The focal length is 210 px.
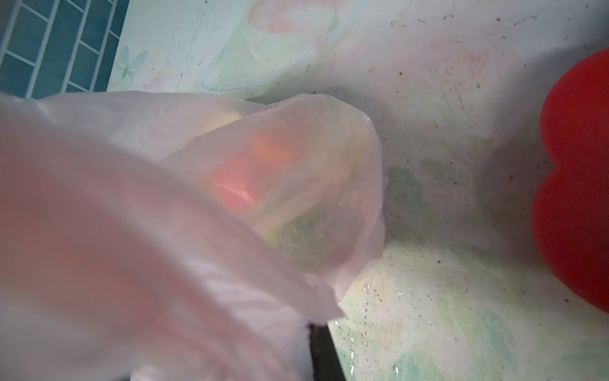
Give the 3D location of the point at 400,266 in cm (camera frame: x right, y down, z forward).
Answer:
(8.9, 6.2, 21.1)

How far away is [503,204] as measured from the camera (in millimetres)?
188

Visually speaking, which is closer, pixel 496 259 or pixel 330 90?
pixel 496 259

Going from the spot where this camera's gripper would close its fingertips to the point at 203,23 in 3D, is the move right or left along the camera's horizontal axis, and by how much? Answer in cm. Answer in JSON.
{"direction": "left", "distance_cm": 19.1}

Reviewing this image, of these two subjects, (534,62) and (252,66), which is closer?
(534,62)

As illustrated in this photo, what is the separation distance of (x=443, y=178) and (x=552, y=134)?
0.247 ft

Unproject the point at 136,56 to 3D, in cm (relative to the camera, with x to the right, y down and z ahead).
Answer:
(-36.9, -28.3, 45.8)

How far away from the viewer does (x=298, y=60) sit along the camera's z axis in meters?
0.30

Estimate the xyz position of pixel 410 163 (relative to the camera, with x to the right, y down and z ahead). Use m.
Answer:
(0.104, -0.034, 0.222)

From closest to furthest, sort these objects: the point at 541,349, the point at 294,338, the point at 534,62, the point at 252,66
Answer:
the point at 294,338
the point at 541,349
the point at 534,62
the point at 252,66

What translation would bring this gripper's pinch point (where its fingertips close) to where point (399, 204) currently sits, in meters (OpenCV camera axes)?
(0.093, -0.045, 0.125)

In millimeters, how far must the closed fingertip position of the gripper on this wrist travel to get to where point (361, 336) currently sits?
152

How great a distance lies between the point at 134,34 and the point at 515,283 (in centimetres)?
75.4

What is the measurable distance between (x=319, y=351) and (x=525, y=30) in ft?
1.02

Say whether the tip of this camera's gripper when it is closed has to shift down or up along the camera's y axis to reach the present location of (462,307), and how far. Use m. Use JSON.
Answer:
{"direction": "down", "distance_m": 0.039}

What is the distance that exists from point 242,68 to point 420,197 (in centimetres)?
30.9

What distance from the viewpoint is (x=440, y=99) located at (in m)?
0.22

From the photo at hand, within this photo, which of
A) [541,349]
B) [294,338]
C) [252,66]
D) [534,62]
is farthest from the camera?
[252,66]

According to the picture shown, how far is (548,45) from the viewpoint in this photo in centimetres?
19.5

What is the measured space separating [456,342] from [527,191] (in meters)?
0.14

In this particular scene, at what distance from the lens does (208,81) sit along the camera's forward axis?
0.36 metres

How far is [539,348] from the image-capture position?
0.17 meters

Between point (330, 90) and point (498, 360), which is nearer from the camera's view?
point (498, 360)

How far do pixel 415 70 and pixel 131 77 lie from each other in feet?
1.81

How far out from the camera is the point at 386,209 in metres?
0.22

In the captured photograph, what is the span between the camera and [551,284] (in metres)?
0.17

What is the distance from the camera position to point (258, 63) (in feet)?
1.06
